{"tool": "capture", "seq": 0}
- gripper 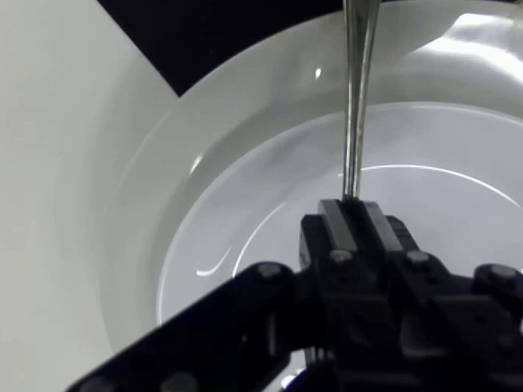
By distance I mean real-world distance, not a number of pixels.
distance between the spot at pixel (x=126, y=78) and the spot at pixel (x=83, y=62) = 17 mm
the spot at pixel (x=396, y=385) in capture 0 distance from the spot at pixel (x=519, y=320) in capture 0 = 51 mm
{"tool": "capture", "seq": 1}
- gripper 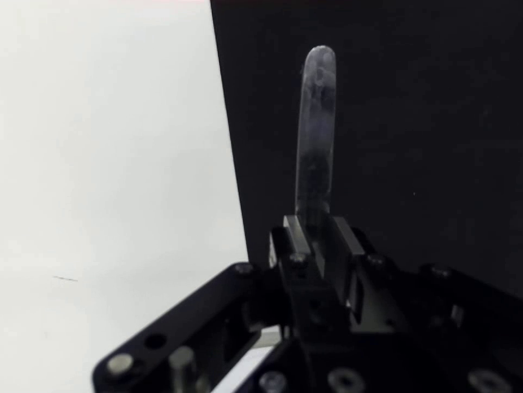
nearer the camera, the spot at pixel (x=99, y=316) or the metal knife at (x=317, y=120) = The metal knife at (x=317, y=120)
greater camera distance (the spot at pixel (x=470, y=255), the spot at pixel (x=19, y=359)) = The spot at pixel (x=19, y=359)
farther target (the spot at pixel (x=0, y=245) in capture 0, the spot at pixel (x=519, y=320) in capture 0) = The spot at pixel (x=0, y=245) in capture 0
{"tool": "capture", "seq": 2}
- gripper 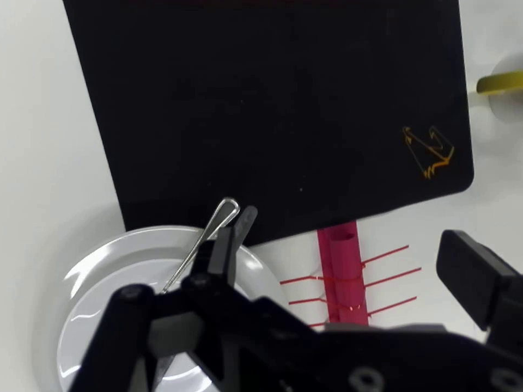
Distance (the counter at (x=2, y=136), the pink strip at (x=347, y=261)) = 324 mm
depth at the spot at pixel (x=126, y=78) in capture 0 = 204 mm
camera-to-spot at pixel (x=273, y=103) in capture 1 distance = 273 mm
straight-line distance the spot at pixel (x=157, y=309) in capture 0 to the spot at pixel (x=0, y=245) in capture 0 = 85 mm
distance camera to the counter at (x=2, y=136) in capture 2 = 340 mm
